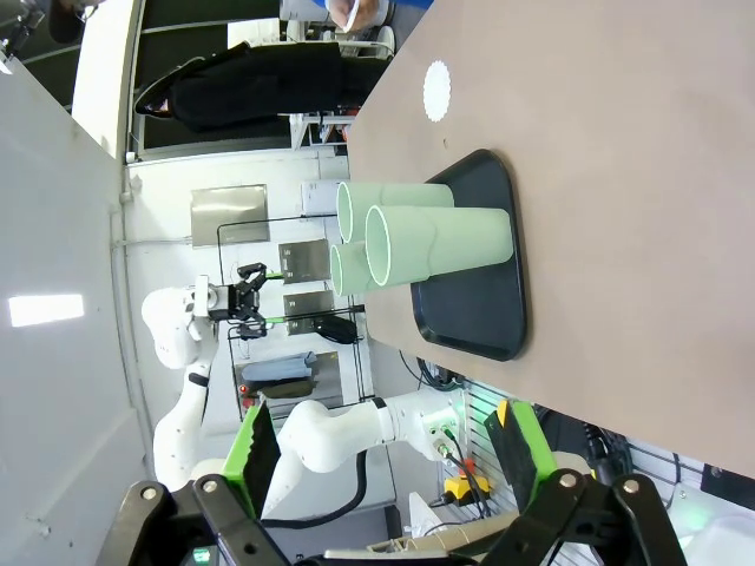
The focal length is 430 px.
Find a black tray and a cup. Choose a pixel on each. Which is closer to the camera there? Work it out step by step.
Black tray: at (470, 311), depth ≈ 60.7 cm
Cup: at (415, 242), depth ≈ 42.8 cm
Depths: 42.8 < 60.7
Closer: cup
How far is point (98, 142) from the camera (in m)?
3.34
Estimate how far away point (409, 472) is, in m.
4.01
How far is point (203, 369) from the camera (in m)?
0.87
